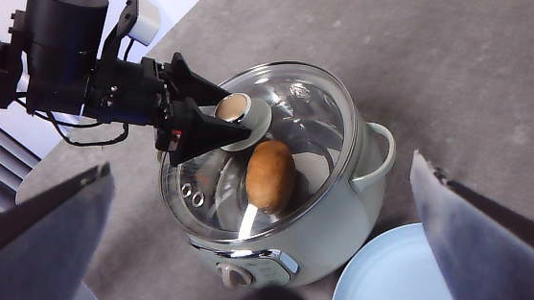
Depth aside, aligning with the shiny pot at pixel (295, 245) needs a move of 29 mm right and 221 mm down.
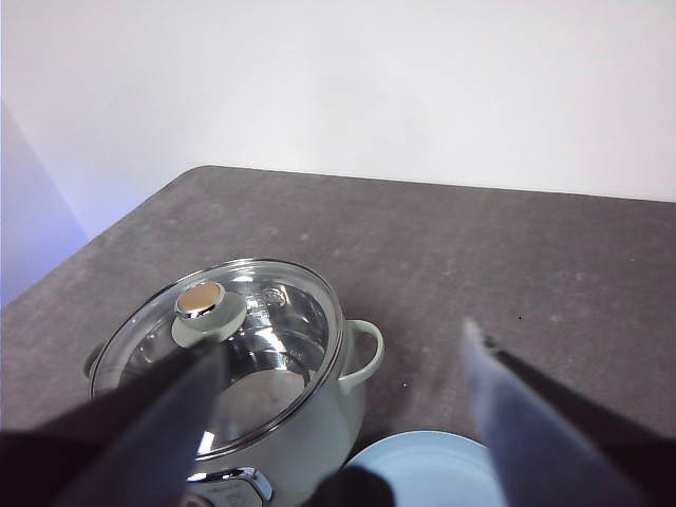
Depth aside, aligning with the plate at pixel (433, 469) needs a move of 83 mm right and 282 mm down.
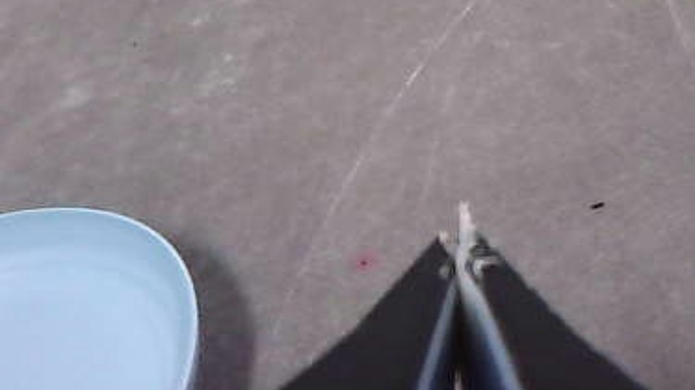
Depth aside, aligning with the plate at pixel (23, 318) needs a move of 163 mm left and 119 mm down.
